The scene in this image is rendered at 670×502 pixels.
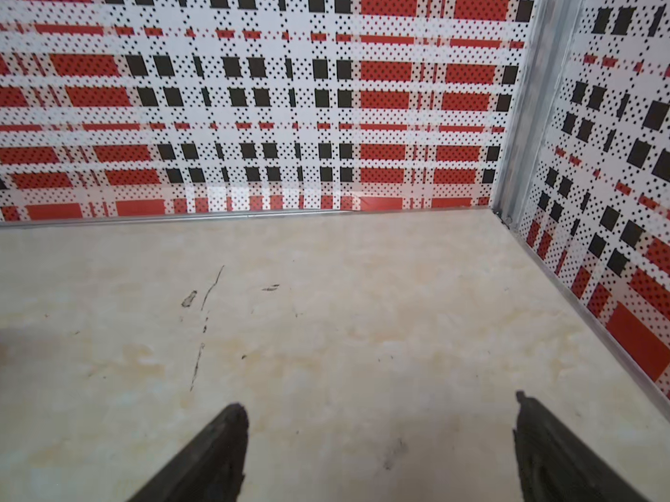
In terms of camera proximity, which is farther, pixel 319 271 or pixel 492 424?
pixel 319 271

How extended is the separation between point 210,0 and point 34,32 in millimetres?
205

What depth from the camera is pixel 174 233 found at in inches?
19.57

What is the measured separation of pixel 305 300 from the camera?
33.7 centimetres

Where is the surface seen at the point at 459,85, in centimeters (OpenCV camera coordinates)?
(17.0, -21.0, 41.5)

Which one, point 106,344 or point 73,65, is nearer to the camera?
point 106,344

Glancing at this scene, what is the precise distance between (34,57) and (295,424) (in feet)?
1.632

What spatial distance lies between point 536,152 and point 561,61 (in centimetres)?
10.7

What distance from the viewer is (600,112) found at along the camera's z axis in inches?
12.55

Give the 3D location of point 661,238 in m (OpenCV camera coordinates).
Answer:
(0.300, -0.011, 0.258)

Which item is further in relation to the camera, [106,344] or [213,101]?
[213,101]

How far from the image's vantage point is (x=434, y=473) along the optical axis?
0.633 ft

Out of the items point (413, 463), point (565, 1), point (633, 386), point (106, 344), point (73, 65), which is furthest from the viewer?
point (73, 65)

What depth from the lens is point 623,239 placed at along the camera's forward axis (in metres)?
0.297

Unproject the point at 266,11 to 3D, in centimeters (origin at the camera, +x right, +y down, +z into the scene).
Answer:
(-7.8, -26.2, 38.6)

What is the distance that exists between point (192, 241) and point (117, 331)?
17.0cm

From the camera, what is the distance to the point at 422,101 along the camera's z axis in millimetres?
427

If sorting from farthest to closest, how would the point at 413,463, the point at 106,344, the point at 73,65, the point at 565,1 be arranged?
the point at 73,65 → the point at 565,1 → the point at 106,344 → the point at 413,463

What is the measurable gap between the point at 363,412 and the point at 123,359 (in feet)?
0.684

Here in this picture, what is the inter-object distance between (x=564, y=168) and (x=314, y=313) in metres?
0.355

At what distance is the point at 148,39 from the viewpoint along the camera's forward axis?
40.8 centimetres

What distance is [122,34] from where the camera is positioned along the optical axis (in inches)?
16.00

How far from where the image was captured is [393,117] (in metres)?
0.440
